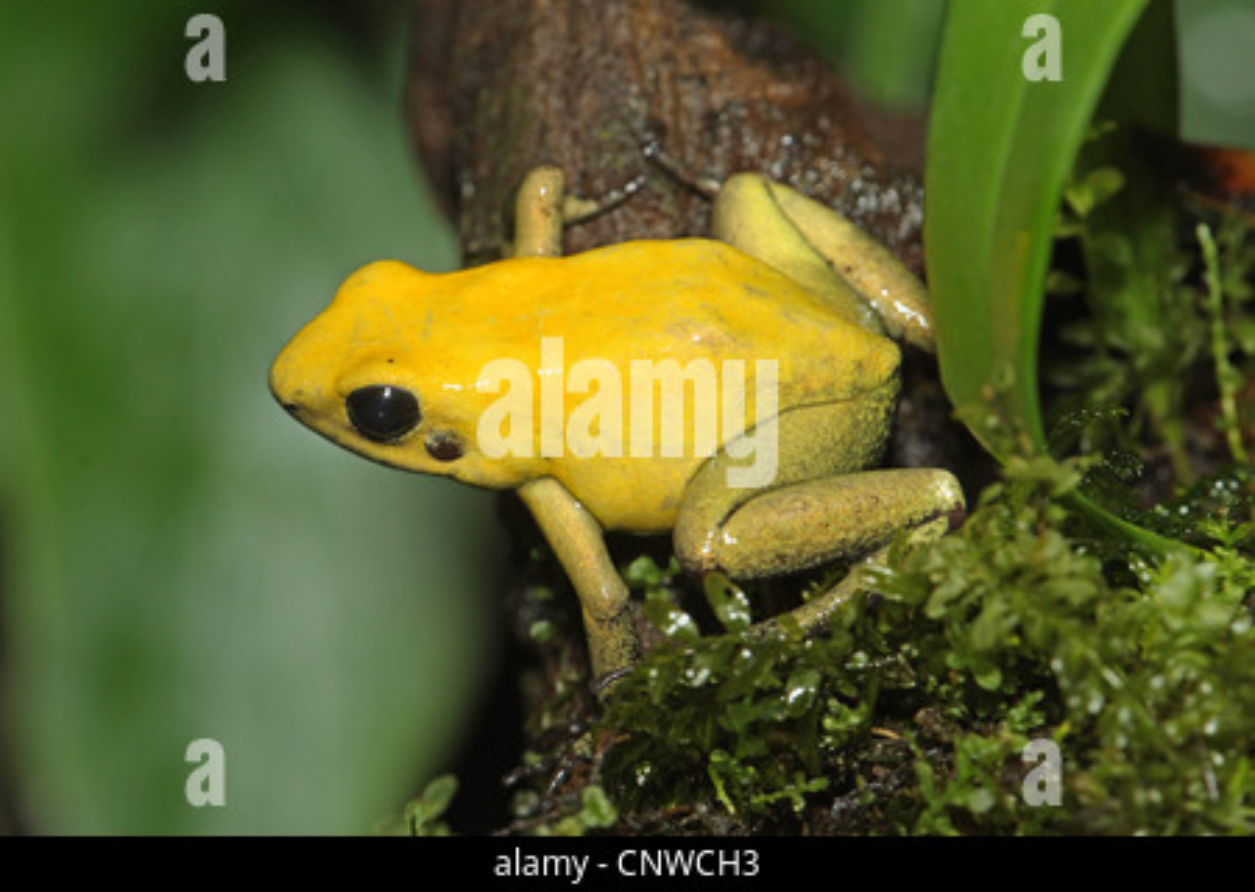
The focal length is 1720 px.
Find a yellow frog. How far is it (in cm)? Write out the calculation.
Pixel: (645, 335)
Opposite edges: (277, 363), (957, 486)
Apparent size = √((957 − 277)² + (486 − 363)²) = 691 px
True size ≈ 4.1 cm
Distance = focal length × true size ÷ apparent size = 1720 × 4.1 ÷ 691 = 10.2 cm
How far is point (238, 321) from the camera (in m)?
0.116
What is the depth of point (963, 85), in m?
0.088
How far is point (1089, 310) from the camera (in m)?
0.120
